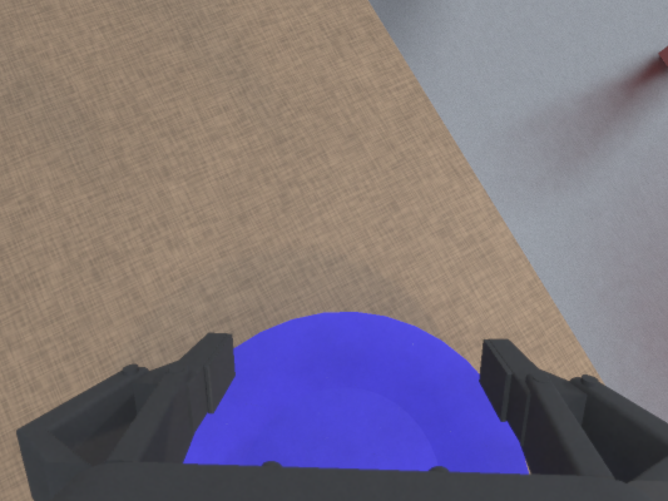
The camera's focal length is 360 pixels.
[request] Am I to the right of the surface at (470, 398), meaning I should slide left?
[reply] no
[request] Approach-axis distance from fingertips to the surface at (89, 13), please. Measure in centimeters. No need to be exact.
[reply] 13 centimeters
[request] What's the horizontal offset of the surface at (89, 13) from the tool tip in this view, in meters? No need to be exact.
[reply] left 0.18 meters
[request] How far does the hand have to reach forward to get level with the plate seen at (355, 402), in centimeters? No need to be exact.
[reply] 5 centimeters
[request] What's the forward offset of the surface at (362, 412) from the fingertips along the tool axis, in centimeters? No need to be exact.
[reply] 5 centimeters
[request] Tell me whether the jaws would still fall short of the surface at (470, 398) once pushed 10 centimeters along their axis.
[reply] no
